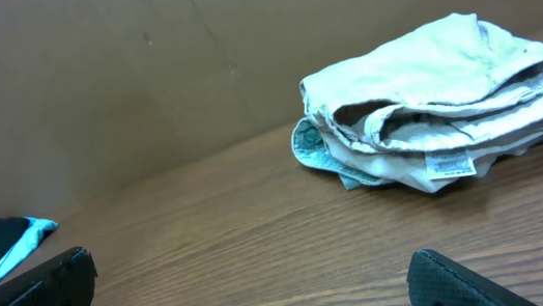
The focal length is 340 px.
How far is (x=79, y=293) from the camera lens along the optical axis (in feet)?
0.28

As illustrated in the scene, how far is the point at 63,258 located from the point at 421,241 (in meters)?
0.30

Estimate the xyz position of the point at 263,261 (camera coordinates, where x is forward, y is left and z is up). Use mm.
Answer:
(365, 9, -117)

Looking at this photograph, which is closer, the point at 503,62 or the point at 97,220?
the point at 503,62

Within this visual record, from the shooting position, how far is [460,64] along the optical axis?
0.40m

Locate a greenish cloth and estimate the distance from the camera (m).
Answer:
[311,144], 0.490 m

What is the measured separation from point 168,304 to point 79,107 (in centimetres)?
43.5

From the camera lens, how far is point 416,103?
34.7 cm

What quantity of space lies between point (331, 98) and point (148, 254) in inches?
12.77

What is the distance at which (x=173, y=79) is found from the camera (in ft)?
1.95

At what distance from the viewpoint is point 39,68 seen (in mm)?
572

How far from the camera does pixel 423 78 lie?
15.89 inches

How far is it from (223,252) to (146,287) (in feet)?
0.34

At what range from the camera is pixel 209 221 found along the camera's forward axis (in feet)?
1.55

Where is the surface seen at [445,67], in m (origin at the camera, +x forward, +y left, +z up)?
(0.405, -0.204, 0.101)

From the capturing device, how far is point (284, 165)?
52.3 centimetres

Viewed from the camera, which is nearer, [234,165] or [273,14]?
[273,14]
